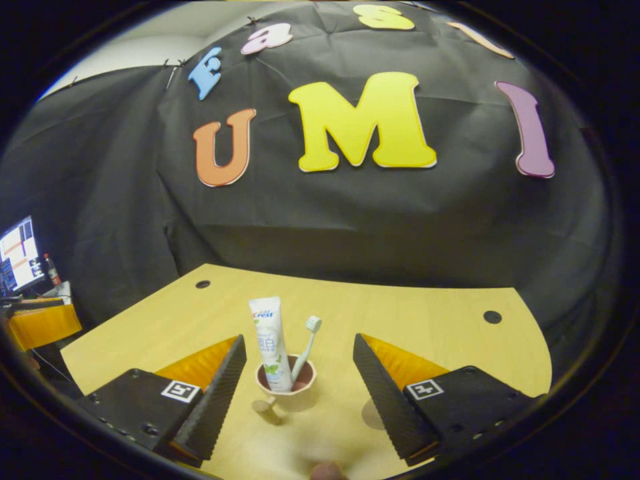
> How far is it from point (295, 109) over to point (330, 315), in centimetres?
The estimated distance from point (330, 315) to point (295, 109) is 67.7 centimetres.
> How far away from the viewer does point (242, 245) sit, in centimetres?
Looking through the camera, point (242, 245) is about 75.5 centimetres away.
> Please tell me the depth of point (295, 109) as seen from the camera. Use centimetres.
In this image, the depth of point (295, 109) is roughly 56.8 centimetres.
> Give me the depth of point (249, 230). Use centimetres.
The depth of point (249, 230) is 72.7 centimetres.
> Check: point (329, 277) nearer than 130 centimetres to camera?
Yes.
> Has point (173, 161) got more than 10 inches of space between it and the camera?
Yes.
